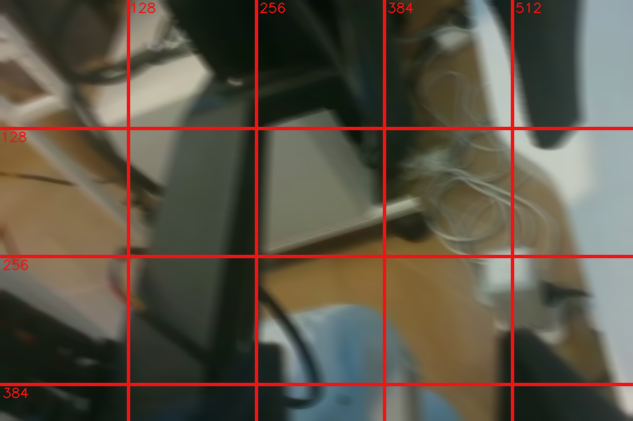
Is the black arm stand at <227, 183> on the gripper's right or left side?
To grasp the black arm stand at <227, 183>, the jaws have to slide left.
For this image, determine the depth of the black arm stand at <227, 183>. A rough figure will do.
From the lens, the black arm stand at <227, 183> is about 0.44 meters away.
